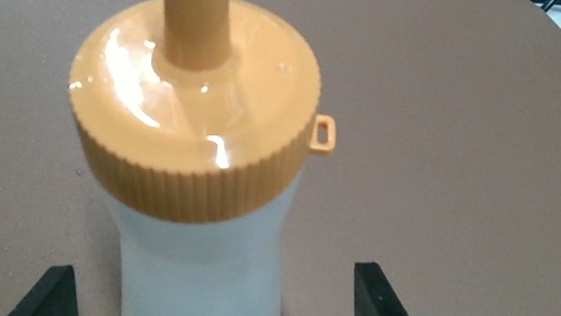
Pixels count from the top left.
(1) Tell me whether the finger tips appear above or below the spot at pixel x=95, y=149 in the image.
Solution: below
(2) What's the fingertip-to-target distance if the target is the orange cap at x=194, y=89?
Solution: about 95 millimetres
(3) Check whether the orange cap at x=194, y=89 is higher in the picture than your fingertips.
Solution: yes
